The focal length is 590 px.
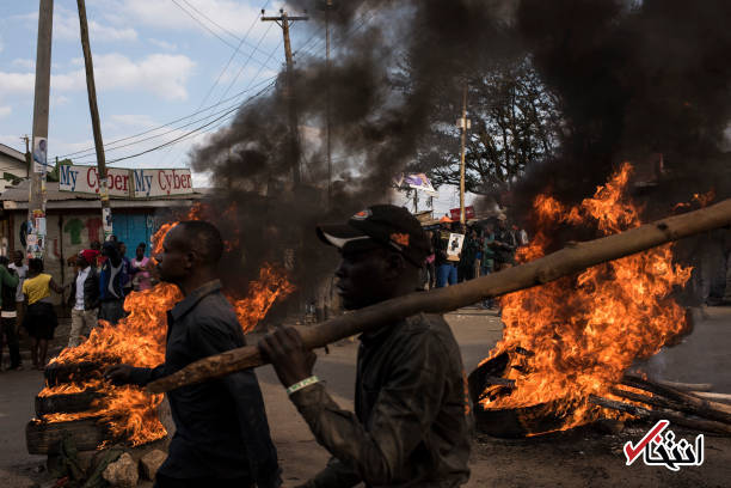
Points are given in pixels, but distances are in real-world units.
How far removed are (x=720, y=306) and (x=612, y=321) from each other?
1039cm

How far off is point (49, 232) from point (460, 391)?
17.5m

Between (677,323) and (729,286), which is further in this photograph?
(729,286)

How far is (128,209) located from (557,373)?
49.5ft

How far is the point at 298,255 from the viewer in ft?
30.6

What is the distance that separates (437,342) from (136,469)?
380cm

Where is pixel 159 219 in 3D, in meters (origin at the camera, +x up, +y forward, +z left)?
(0.62, 14.81, 5.20)

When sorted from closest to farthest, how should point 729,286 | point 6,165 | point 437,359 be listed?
point 437,359, point 729,286, point 6,165

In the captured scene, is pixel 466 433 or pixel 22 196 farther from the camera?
pixel 22 196

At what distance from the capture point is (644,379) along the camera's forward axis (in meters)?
5.56

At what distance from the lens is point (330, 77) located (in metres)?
8.63

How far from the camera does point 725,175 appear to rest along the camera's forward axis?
648 cm

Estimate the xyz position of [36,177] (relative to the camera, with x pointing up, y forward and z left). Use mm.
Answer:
(1149, 10172, 5705)

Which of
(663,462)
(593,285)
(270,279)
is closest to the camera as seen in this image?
(663,462)

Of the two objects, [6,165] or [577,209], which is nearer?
[577,209]

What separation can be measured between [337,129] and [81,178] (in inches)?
360

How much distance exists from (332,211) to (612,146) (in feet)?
13.7

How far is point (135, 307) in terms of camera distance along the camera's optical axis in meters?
5.83

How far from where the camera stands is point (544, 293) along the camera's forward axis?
588 cm

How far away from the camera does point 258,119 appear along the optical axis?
8.75m

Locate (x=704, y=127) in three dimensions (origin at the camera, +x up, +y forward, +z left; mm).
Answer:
(1296, 6527, -3767)

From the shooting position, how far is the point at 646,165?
6480 millimetres

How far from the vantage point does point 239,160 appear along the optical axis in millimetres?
8672
